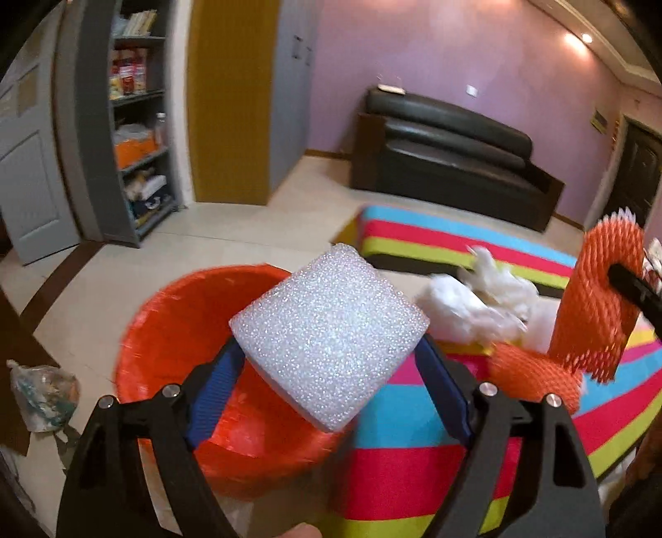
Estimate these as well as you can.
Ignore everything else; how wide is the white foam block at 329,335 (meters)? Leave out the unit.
0.060

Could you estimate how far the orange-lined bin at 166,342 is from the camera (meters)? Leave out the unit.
0.271

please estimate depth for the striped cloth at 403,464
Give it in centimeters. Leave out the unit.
16.1

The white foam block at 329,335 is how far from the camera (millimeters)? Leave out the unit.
98

